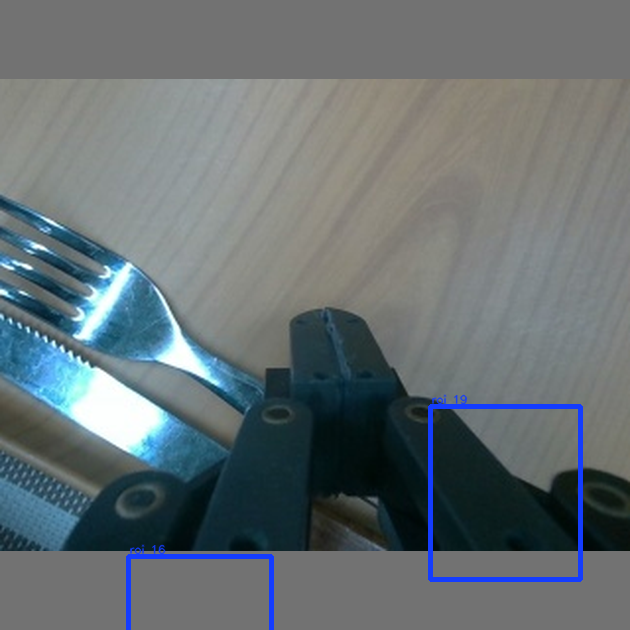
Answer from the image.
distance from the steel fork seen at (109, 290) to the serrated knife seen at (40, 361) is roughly 1in
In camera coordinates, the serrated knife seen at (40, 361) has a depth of 4in.
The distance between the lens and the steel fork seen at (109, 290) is 4in.
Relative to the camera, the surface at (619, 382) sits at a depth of 5in.
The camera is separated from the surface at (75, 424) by 4in.
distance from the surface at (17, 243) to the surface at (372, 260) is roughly 4in
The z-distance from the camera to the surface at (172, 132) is 4in.
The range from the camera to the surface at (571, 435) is 5in.
